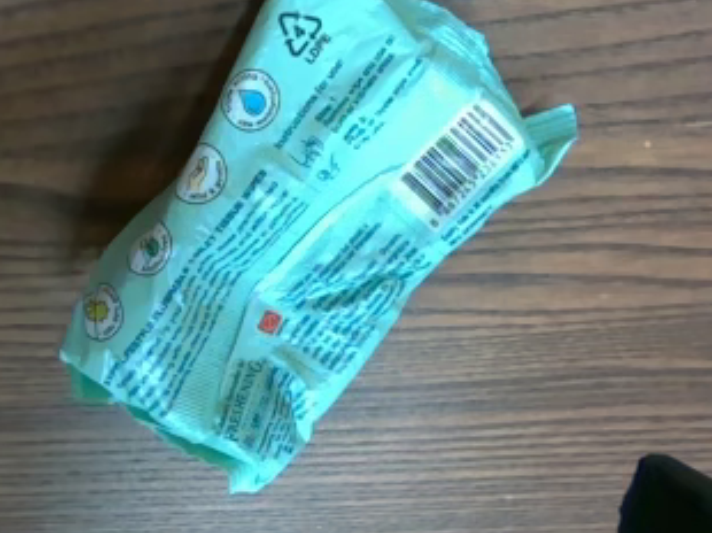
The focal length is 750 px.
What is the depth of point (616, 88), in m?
0.185
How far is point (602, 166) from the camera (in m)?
0.193
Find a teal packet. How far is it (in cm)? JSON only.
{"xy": [370, 145], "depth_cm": 16.2}
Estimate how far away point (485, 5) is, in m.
0.176
